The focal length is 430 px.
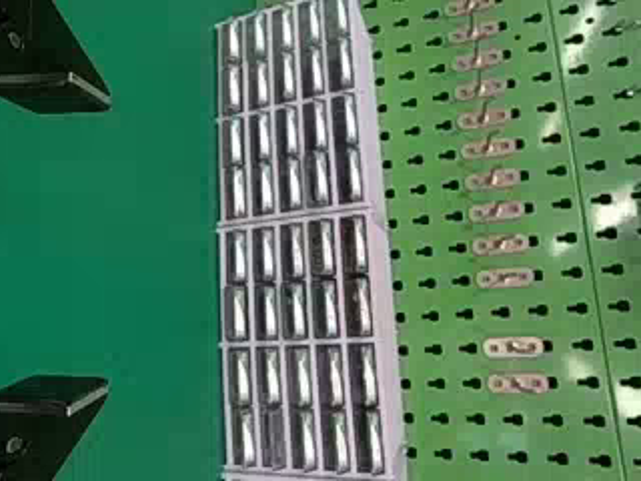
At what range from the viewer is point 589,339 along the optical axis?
0.599m

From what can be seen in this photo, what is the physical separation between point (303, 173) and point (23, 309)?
0.369 metres

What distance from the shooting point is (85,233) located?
392 mm

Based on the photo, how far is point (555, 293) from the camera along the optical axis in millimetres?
620

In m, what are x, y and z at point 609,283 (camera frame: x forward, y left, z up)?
(0.602, -0.397, -0.059)

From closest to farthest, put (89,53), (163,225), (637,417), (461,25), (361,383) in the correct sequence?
(89,53), (163,225), (361,383), (637,417), (461,25)

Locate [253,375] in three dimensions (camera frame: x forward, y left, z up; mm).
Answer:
(569, 89, -179)

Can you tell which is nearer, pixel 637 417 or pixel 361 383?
pixel 361 383

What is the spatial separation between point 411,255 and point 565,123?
298 mm

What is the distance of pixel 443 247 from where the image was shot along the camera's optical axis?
675 mm

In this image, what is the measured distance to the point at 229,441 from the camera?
1.865ft

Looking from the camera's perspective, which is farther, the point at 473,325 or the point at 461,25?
the point at 461,25

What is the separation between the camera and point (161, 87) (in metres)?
0.529

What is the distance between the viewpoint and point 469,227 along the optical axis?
0.668 metres

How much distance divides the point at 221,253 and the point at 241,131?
181mm

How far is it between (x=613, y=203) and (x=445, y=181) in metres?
0.231

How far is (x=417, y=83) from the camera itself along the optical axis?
726 millimetres

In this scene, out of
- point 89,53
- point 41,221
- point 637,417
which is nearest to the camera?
point 41,221

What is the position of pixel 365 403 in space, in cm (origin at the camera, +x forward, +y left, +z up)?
(53.0, -5.5, -20.0)

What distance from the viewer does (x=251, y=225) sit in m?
0.605

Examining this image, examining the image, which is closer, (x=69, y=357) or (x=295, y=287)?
(x=69, y=357)

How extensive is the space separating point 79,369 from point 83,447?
6.8cm

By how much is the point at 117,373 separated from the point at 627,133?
72.5 centimetres
